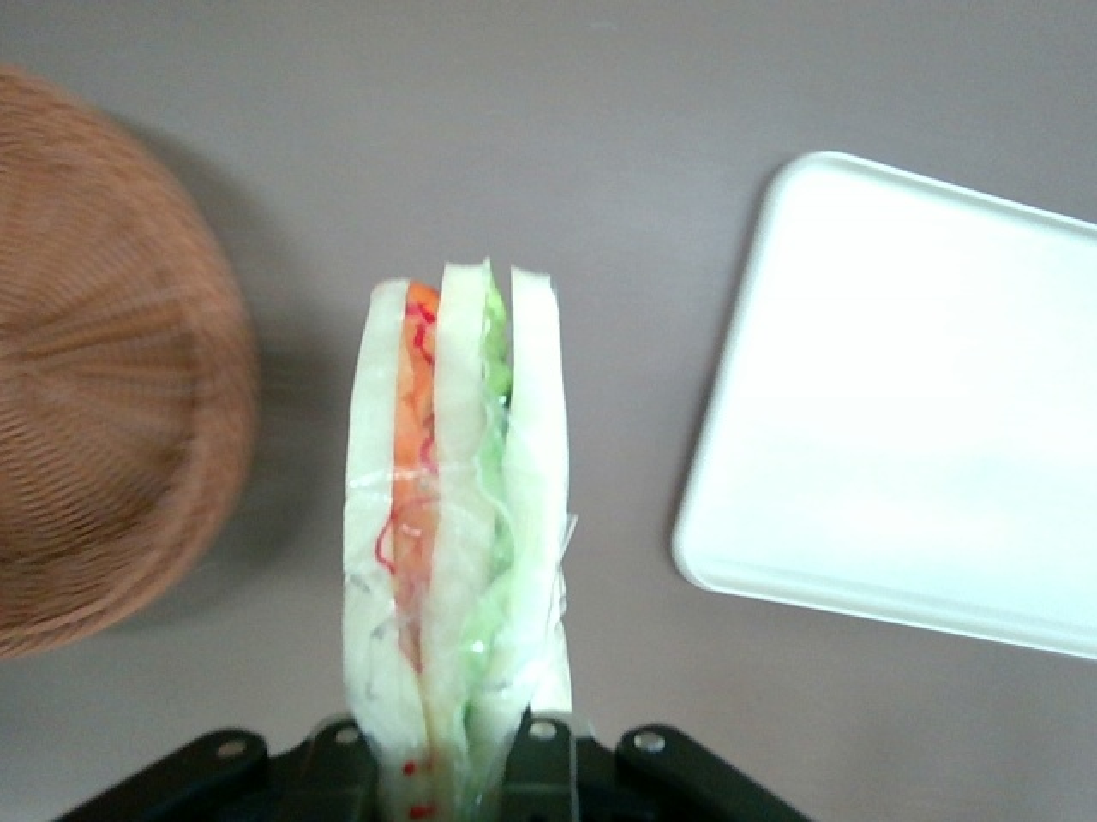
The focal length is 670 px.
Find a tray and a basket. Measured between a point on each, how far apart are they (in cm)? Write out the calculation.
Tray: pixel (907, 411), depth ~ 41.0 cm
Basket: pixel (101, 478), depth ~ 35.6 cm
Difference in the image plane ~ 46.4 cm
Depth difference = 41.0 - 35.6 = 5.4 cm
Distance = sqrt(difference in the image plane**2 + depth difference**2) = sqrt(46.4**2 + 5.4**2) = 46.7 cm
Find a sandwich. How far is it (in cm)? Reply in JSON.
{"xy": [455, 514], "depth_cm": 11.8}
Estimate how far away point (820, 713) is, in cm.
43.9
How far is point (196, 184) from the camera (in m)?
0.352
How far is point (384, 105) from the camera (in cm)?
35.5
